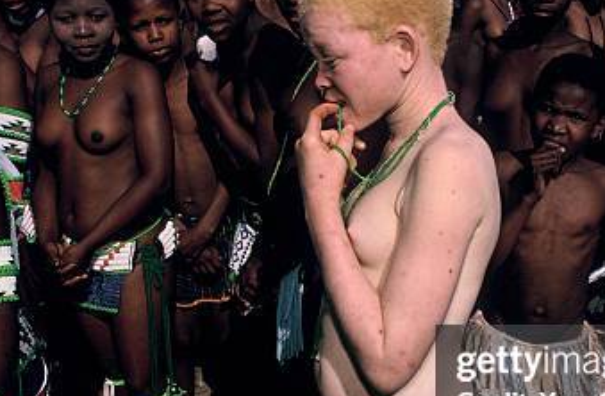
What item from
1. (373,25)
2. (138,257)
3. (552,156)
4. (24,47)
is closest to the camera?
(373,25)

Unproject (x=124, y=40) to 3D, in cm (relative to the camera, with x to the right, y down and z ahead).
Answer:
(-110, -97, 477)

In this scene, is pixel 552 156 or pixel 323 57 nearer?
pixel 323 57

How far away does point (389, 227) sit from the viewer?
6.04 feet

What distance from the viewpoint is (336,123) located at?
2068 millimetres

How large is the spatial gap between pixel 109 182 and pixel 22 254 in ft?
2.61

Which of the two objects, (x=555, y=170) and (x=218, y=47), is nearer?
(x=555, y=170)

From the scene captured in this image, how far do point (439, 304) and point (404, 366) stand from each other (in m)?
0.17

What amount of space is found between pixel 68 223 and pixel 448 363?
277 centimetres

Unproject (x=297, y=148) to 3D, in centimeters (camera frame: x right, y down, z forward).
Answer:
(-1, -12, 192)

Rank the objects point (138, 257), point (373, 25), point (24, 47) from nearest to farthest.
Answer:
point (373, 25)
point (138, 257)
point (24, 47)

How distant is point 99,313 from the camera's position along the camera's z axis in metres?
4.10

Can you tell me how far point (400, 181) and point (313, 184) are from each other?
23 cm

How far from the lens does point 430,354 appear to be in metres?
1.96

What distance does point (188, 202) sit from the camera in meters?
4.73

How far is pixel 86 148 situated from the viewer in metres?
4.12

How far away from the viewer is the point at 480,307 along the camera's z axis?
3584 mm

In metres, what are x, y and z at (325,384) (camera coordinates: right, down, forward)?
(0.07, 0.54, 2.13)

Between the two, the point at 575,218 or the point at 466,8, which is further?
the point at 466,8

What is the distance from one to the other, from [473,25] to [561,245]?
401 cm

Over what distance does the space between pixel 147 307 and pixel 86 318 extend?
0.36 meters

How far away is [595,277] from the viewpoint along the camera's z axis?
4.08 m

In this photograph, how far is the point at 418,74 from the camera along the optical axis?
189 cm
